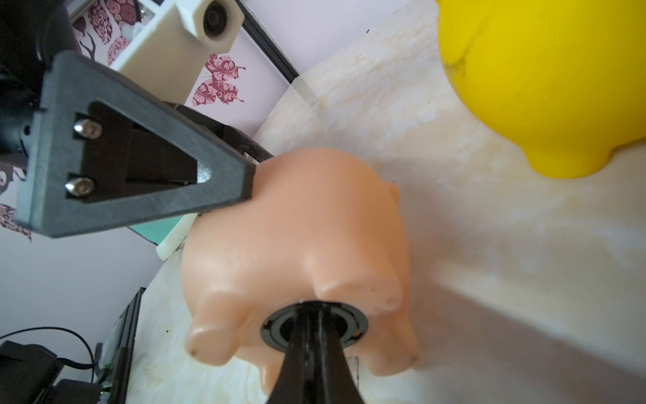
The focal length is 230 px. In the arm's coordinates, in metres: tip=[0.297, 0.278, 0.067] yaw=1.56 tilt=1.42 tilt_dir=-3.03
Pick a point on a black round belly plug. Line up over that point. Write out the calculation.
Black round belly plug: at (356, 325)
Spot straight below the gripper: (316, 323)
Offset right in the picture ≈ 0.015 m
Offset up in the picture ≈ -0.003 m
Picture right, in the arm's axes = (cos(yaw), sin(yaw)) = (cos(1.56), sin(1.56)) = (0.011, 1.000)
Picture up, in the arm's axes = (-sin(yaw), cos(yaw)) = (-1.000, 0.011)
Move = offset right * picture right + offset up * picture up = 0.015 * (0.011, 1.000) + (-0.003) * (-1.000, 0.011) = (0.003, 0.015) m
New position = tip + move = (0.297, 0.278) + (0.003, 0.015) = (0.300, 0.293) m
Length of the move = sqrt(0.003^2 + 0.015^2) = 0.015 m
Lined up to begin with (within 0.02 m)? 0.015 < 0.02, so yes
